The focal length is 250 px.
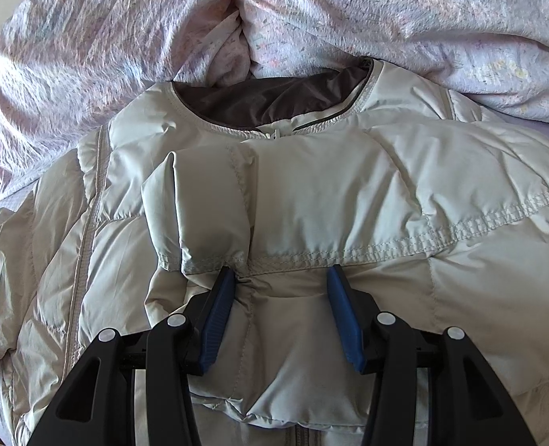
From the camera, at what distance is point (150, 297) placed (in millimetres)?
104

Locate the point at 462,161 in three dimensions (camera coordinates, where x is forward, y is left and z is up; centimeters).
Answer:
(10.6, -10.7, 3.4)

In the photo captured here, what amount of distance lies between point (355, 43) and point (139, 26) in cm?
20.6

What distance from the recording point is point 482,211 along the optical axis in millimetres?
93

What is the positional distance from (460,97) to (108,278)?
0.336 metres

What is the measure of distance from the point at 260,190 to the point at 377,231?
0.060m

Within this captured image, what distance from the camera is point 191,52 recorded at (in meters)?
0.178

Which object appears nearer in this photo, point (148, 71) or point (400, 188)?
point (400, 188)

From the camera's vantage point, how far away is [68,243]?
0.144 m

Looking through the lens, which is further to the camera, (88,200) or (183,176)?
(88,200)

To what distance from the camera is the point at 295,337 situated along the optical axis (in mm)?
97

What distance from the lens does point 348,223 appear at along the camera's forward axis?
0.365 ft

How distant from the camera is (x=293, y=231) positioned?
0.114 metres

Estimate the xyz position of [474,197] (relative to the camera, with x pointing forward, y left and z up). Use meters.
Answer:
(0.096, -0.105, 0.012)

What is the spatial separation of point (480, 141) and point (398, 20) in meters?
0.147

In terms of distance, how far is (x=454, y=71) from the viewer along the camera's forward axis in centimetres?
18.0

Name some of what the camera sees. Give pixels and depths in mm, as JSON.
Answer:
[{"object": "rumpled floral duvet", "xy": [321, 14], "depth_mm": 152}]

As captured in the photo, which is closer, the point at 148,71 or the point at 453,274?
the point at 453,274
